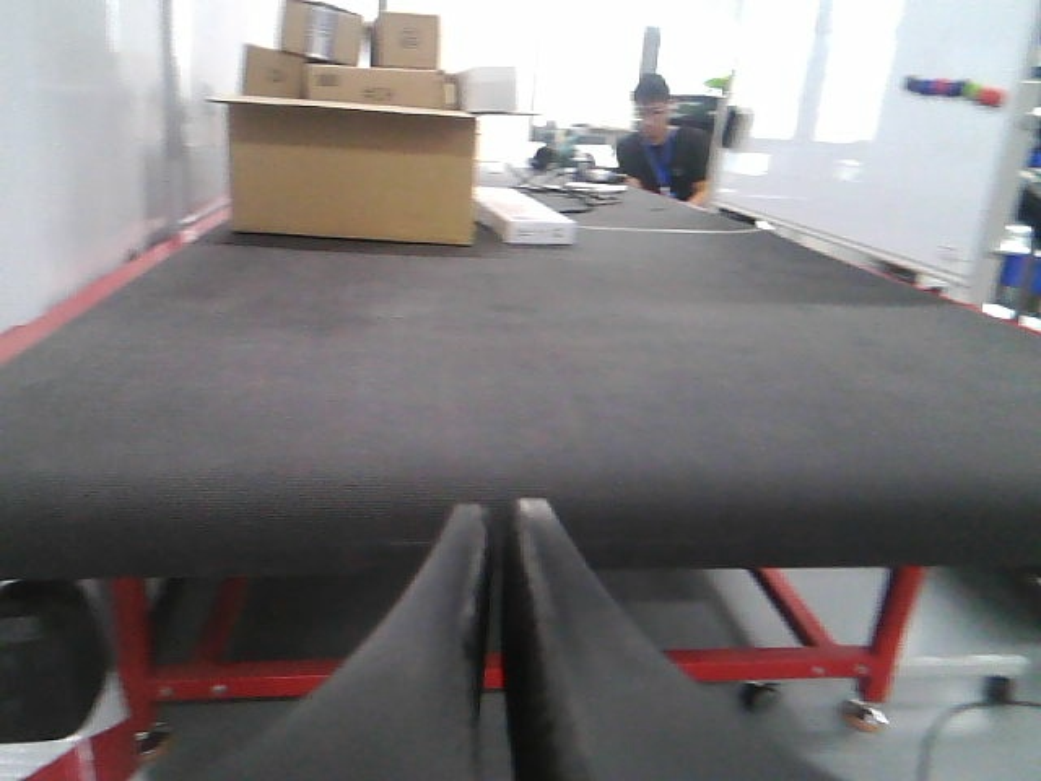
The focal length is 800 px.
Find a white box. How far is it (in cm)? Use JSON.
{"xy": [485, 88], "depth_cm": 137.8}
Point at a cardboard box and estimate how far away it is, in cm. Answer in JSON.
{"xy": [319, 170], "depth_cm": 146.3}
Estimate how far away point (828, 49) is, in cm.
184.1
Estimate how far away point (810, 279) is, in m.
1.411
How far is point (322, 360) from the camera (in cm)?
81.0
